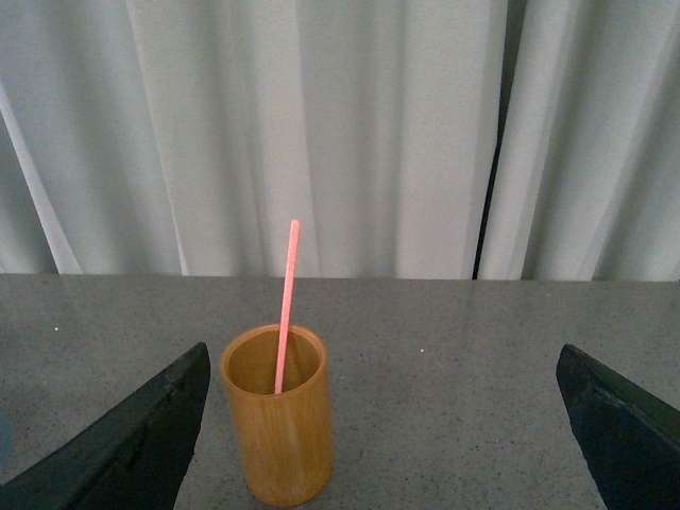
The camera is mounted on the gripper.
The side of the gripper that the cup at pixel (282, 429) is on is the left.
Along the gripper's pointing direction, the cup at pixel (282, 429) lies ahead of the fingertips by 0.123 metres.
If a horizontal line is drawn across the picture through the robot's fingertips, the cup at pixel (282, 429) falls below it.
